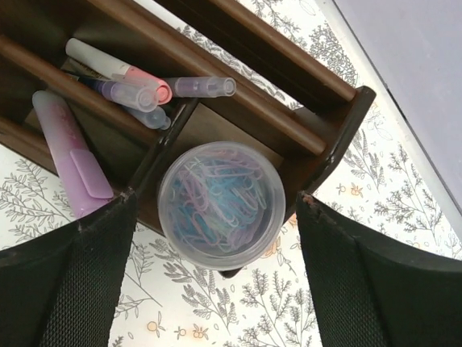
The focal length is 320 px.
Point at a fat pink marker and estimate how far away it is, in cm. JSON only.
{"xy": [86, 186], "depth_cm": 17.0}
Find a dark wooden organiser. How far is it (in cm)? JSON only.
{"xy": [33, 4], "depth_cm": 15.9}
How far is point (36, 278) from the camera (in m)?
0.07
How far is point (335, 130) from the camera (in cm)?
16.8
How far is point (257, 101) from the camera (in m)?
0.16
